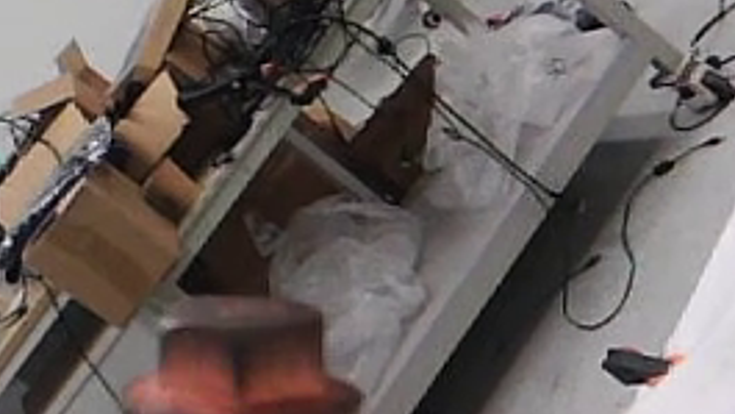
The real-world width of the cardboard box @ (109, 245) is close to 0.7 feet.
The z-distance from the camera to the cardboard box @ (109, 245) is 7.9 feet.
